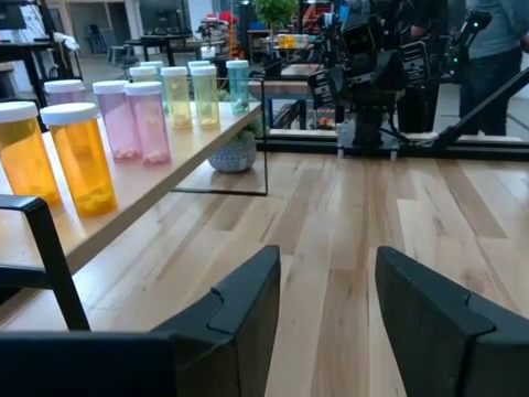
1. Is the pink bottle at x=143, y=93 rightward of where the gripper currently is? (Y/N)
N.
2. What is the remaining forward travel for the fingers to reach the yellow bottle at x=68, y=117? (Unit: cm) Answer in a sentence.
The yellow bottle at x=68, y=117 lies ahead of the gripper tips, along the gripper axis, by 8.8cm.
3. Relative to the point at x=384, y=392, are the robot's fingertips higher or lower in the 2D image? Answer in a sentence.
In the 2D image, the robot's fingertips appear higher than the point at x=384, y=392.
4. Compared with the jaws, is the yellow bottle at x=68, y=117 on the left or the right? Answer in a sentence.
The side of the gripper that the yellow bottle at x=68, y=117 is on is the left.
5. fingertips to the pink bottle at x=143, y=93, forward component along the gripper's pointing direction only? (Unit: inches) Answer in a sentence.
The approach depth from the fingertips to the pink bottle at x=143, y=93 is about 7.1in.
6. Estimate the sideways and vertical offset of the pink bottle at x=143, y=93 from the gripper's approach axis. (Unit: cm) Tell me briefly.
The gripper should go 12.9cm left and 4.1cm up.
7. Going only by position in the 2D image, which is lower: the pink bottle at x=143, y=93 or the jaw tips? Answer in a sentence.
The jaw tips are lower in the 2D image.
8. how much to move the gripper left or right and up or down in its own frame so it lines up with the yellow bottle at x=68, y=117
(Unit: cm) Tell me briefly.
Move the gripper 13.0cm left and 3.4cm up.
